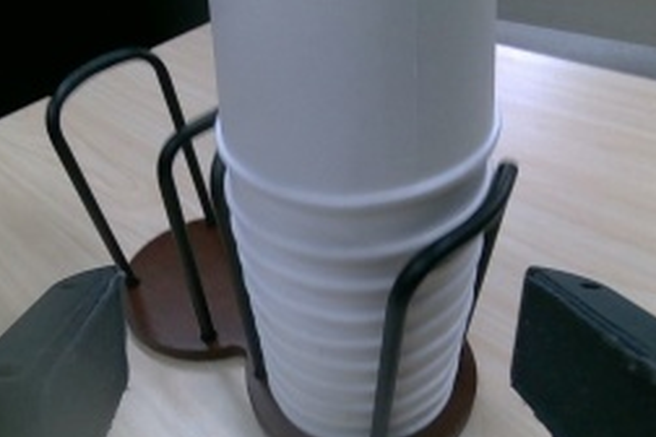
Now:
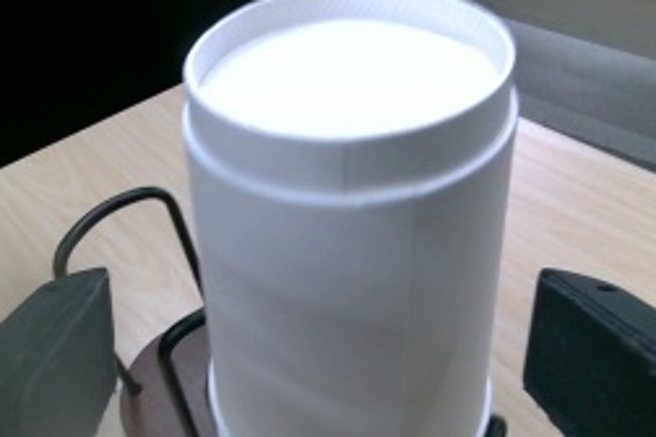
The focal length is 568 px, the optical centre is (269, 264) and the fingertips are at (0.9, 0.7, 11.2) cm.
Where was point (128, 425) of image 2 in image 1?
[129, 314]
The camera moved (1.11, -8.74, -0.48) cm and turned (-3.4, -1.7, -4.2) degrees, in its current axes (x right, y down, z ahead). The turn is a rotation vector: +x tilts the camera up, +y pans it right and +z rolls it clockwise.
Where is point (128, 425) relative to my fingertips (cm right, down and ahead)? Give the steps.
In image 1: (129, 314)
Lens distortion: small
Corrected for the turn = (129, 314) rotated by (3.4, 1.7, 4.2) degrees = (145, 270)
Parallax in y = 270 − 425 = -155 px
Pixels from centre = 270 − 264 = 6 px
Depth = (focal length × move down − pixels from centre × move ahead) ÷ parallax = (568 × (-8.74) − 6 × (-0.48)) ÷ (-155) = (-4964.32 − (-2.88)) ÷ (-155) = -4961.44 ÷ (-155) = 32.0 cm
Right of the camera = (x − centre x) × depth ÷ focal length = (128 − 269) × 32.0 ÷ 568 = -7.9 cm
Down from the camera = (y − centre y) × depth ÷ focal length = (425 − 264) × 32.0 ÷ 568 = 9.1 cm
Offset = (right, down, depth) − fingertips = (-7.9, 9.1, 32.0) − (0.9, 0.7, 11.2) = (-8.8, 8.4, 20.8) cm
Between the fingers? no
